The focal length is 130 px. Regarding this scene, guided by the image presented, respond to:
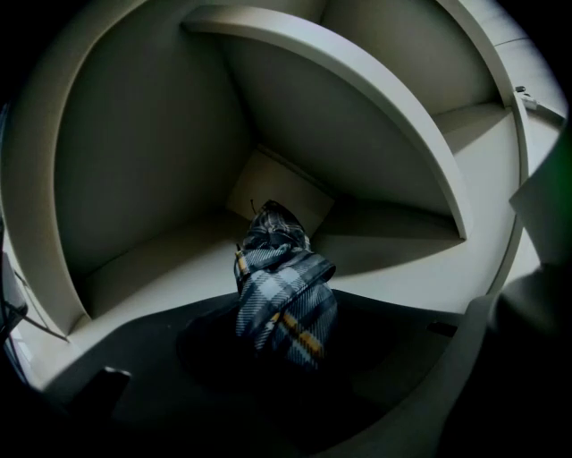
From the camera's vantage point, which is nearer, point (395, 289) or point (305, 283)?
point (305, 283)

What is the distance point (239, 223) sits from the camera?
0.359 metres

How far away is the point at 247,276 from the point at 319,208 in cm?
35.3

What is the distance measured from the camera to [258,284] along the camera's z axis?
0.078 m

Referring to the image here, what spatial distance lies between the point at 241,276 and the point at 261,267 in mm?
14

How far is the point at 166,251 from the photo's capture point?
133 mm

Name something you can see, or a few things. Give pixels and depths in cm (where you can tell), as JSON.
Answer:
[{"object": "inner shelf", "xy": [357, 89]}, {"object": "folded plaid umbrella", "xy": [284, 300], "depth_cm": 7.1}, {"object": "open grey locker", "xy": [161, 161]}]

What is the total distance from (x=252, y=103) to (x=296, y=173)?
25.5cm

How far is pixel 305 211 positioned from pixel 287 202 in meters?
0.060

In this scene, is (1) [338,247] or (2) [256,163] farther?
(2) [256,163]

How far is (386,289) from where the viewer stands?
0.463ft

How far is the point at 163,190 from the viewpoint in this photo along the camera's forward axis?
0.370 ft

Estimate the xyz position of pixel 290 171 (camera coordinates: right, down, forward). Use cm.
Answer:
(1.0, -16.2, 37.3)

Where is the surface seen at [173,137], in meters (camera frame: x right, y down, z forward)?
(-0.101, -0.081, 0.086)

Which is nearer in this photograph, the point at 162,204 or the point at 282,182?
the point at 162,204

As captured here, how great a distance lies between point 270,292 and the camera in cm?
7.5

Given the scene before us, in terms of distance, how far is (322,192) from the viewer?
15.31 inches

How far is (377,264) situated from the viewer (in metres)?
0.172
